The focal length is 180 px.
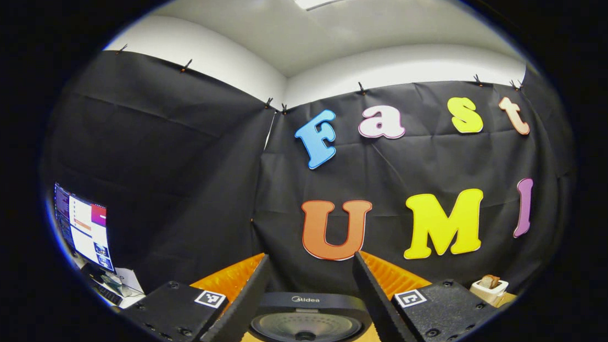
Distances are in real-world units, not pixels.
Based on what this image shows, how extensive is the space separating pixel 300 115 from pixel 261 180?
0.505 meters

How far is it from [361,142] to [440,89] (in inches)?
21.92

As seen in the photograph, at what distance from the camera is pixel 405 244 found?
0.509m

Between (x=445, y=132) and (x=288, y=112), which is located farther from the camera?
(x=288, y=112)

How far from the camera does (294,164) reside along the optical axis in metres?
0.906

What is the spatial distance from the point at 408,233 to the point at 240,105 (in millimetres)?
1110

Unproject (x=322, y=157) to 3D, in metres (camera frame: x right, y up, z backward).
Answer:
(0.087, 0.073, -0.836)

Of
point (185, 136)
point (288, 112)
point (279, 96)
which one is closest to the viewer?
point (185, 136)

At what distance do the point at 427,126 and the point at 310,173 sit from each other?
0.609 metres

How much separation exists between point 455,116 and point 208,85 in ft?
4.074

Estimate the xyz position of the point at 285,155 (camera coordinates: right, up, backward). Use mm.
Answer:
(-100, 100, -953)

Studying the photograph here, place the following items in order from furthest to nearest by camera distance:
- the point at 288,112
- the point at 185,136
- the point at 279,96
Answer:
the point at 279,96, the point at 288,112, the point at 185,136

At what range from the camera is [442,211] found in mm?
471

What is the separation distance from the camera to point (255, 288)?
0.288 feet

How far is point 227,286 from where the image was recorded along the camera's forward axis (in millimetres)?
77

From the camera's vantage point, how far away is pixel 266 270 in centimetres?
12.1

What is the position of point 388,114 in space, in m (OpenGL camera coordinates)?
(0.395, 0.312, -0.720)

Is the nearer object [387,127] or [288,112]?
[387,127]

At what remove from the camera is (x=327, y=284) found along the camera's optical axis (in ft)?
1.874

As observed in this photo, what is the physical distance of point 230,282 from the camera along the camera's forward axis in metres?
0.083

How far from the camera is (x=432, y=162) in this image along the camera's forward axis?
0.548 metres

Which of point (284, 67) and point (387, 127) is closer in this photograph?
point (387, 127)

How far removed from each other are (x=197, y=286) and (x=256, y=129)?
1.021 meters
